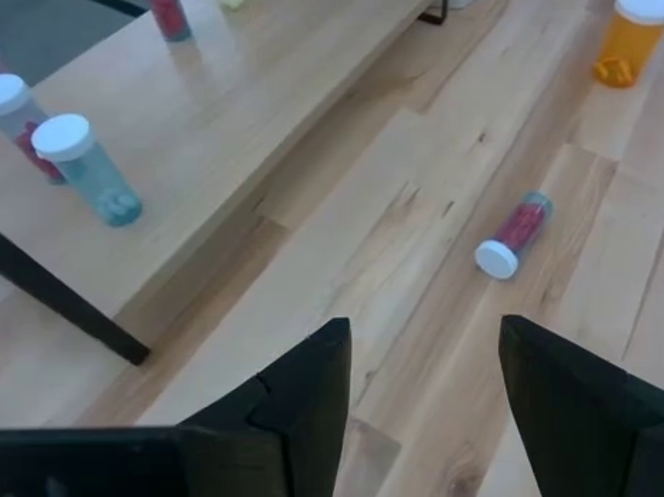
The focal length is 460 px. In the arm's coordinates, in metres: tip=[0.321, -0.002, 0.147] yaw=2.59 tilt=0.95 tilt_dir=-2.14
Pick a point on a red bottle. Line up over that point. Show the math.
Red bottle: at (514, 234)
Spot straight below the gripper: (396, 466)
Offset right in the picture ≈ 0.076 m
Offset up in the picture ≈ 0.134 m
Picture right, in the arm's axes = (cos(yaw), sin(yaw)) = (cos(2.59), sin(2.59)) = (-0.852, 0.524)
Picture up, in the arm's axes = (-sin(yaw), cos(yaw)) = (-0.524, -0.852)
Move = offset right · picture right + offset up · picture up = 0.076 · (-0.852, 0.524) + 0.134 · (-0.524, -0.852) = (-0.135, -0.074) m
New position = tip + move = (0.321, -0.002) + (-0.135, -0.074) = (0.186, -0.076) m
Length of the move = √((-0.135)² + (-0.074)²) = 0.154 m
Lined up already (within 0.02 m)? 0.154 ≥ 0.02, so no
